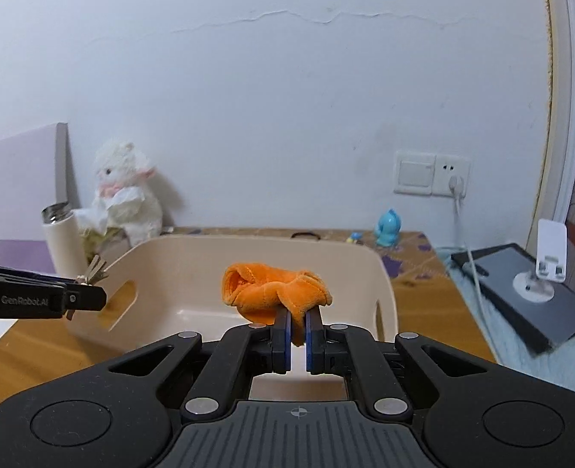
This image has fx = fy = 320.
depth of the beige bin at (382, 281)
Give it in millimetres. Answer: Around 310 mm.
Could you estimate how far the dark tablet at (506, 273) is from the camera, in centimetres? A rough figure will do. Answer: Around 55 cm.
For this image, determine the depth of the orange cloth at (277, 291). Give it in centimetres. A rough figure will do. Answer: Around 13 cm.
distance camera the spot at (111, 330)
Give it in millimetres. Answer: Around 310 mm.
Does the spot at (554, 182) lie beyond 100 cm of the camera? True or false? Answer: False.
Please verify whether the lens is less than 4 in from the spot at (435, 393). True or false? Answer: True.
